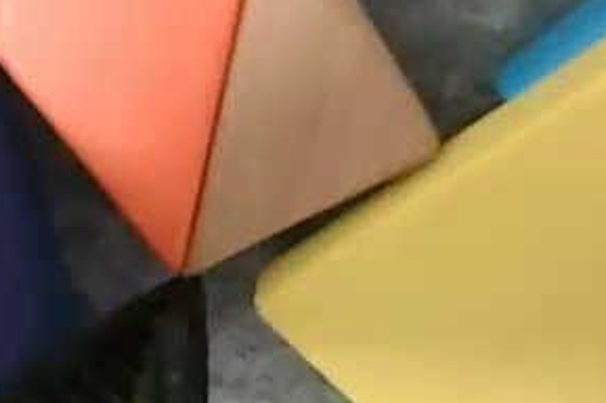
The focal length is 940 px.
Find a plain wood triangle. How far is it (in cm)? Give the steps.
Position in the image: (309, 95)
Edge pixels: (230, 71), (427, 114)
Size in pixels = √((427 - 230)² + (114 - 71)²) = 202 px
True size ≈ 2.3 cm
Distance from the camera = focal length · true size / size in pixels = 940 · 2.3 / 202 = 10.7 cm
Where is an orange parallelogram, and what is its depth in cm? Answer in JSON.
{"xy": [120, 13], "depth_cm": 10.1}
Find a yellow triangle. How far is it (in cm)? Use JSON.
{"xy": [548, 284], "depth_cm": 11.3}
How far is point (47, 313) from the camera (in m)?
0.11
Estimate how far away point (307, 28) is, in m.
0.10
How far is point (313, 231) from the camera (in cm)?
12.0
